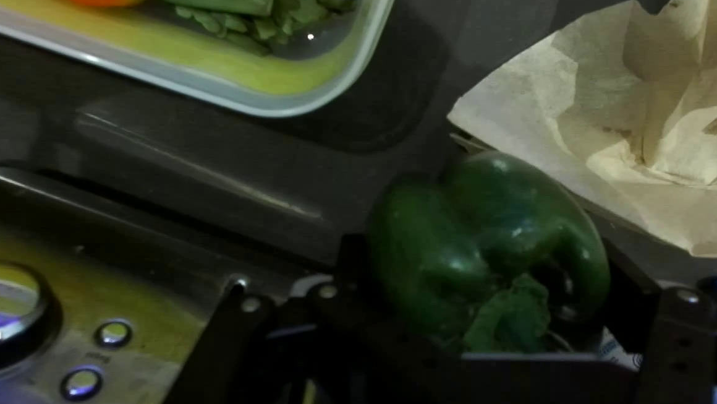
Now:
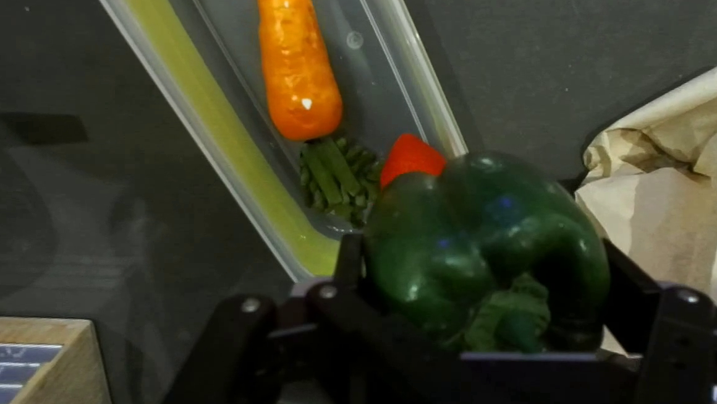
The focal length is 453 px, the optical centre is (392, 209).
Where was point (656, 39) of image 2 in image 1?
out of view
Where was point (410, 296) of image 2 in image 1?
moved
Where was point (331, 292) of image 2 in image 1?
on the gripper
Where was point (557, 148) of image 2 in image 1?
out of view
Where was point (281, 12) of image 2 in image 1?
out of view
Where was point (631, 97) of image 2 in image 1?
out of view
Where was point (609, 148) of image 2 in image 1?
out of view
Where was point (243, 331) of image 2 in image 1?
on the gripper
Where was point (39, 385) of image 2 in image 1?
out of view
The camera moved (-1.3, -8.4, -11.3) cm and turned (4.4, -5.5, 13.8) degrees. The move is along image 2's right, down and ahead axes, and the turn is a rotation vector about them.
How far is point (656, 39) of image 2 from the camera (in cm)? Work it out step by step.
Same point in image 1: out of view, so can't triangulate
Depth ~ 26.8 cm
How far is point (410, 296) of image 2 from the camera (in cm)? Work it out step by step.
Same point in image 1: it moved, so can't triangulate
Depth ~ 12.1 cm
